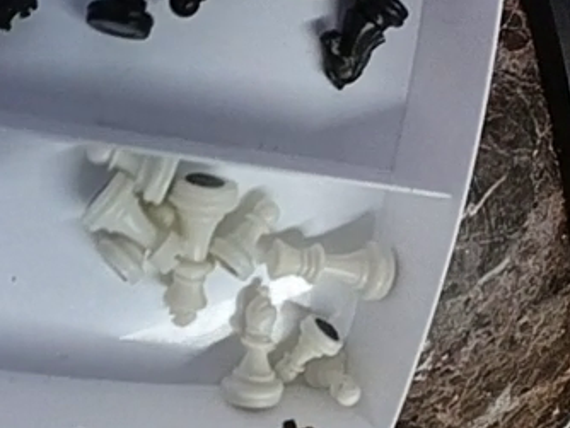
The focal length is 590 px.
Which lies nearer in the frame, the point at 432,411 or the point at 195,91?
the point at 195,91

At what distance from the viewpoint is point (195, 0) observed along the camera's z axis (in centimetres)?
14.1

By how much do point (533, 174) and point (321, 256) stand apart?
0.104 meters

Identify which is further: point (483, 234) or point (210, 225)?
point (483, 234)

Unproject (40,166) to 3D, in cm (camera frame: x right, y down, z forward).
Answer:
(-6.6, -1.2, 14.9)

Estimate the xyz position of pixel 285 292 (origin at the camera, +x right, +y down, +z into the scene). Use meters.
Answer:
(0.001, 0.025, 0.187)

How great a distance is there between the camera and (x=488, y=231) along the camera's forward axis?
0.728ft

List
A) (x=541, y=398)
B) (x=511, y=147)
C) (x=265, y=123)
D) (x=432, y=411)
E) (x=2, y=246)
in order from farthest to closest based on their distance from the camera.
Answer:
1. (x=541, y=398)
2. (x=432, y=411)
3. (x=511, y=147)
4. (x=265, y=123)
5. (x=2, y=246)

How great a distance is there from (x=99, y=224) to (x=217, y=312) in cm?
5.2

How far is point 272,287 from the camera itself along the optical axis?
0.185 metres

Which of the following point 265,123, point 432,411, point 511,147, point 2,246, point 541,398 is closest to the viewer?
point 2,246

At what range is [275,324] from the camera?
187mm

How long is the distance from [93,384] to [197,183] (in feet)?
0.237

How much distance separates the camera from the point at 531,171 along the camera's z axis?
0.733ft

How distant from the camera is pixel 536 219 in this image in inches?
9.12

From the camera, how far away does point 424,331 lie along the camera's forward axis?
171 millimetres

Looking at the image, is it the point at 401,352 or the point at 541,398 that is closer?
the point at 401,352

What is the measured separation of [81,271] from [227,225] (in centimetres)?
4.5

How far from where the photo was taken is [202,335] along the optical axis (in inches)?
7.20

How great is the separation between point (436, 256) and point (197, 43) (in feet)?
0.302

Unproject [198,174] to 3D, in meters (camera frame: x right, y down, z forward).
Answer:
(-0.024, -0.011, 0.163)

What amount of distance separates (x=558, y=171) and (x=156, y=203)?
169 millimetres

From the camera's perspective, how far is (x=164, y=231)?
0.513 ft
